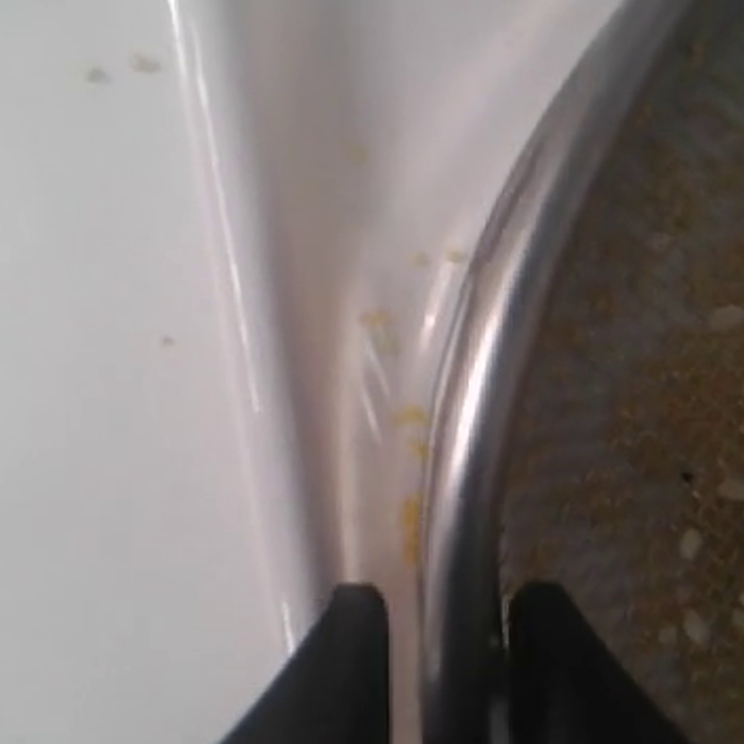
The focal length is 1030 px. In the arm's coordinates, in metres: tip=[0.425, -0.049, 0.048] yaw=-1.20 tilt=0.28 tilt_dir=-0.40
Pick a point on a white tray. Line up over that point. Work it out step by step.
White tray: pixel (307, 179)
Where the gripper would land: (447, 659)
Offset right in the image: about -0.014 m
Offset up in the image: about 0.055 m
Image right, in the arm's axes = (cos(yaw), sin(yaw)) = (cos(-1.20), sin(-1.20)) = (0.362, -0.932)
Image up, in the arm's axes = (-sin(yaw), cos(yaw)) = (0.932, 0.362)
Move = offset right * image right + offset up * image up = -0.014 * (0.362, -0.932) + 0.055 * (0.932, 0.362) = (0.046, 0.033) m
Target = tip + move = (0.425, -0.049) + (0.046, 0.033) = (0.471, -0.016) m
Distance to move = sqrt(0.046^2 + 0.033^2) = 0.057 m
Lined up to begin with (within 0.02 m)? 0.057 >= 0.02, so no
